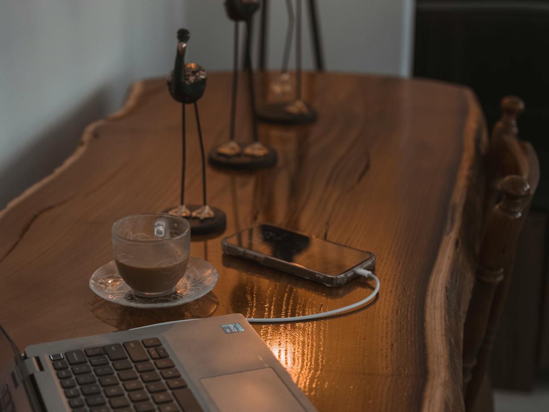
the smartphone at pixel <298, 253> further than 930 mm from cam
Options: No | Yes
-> Yes
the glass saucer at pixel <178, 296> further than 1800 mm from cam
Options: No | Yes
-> No
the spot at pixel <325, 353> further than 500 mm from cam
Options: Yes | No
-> Yes
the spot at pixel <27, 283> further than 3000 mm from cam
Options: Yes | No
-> No
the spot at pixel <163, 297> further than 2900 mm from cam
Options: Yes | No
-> No
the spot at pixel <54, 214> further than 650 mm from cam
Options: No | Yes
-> Yes
